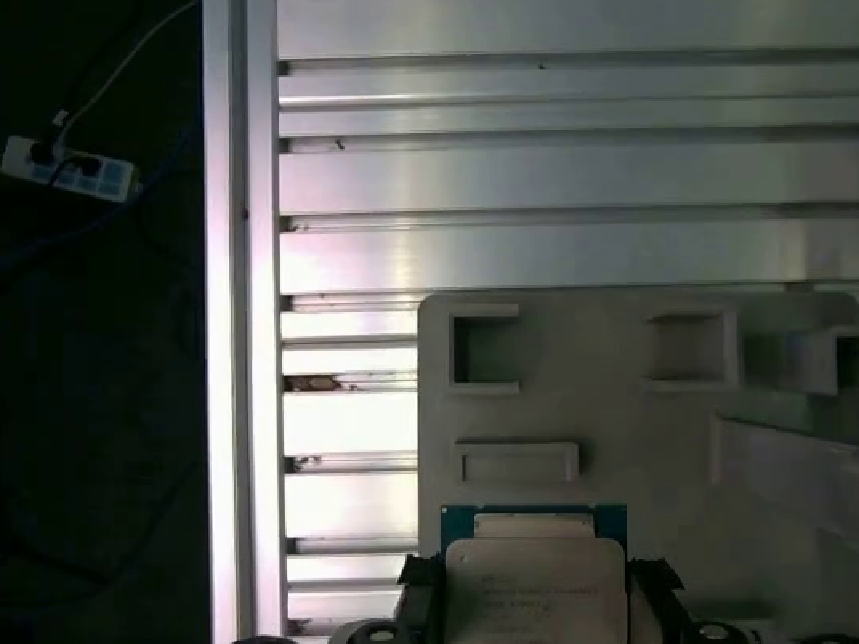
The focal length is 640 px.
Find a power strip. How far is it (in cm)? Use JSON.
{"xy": [111, 185], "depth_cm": 111.9}
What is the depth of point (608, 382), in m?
0.307
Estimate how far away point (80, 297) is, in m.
1.119
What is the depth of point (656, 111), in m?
0.319
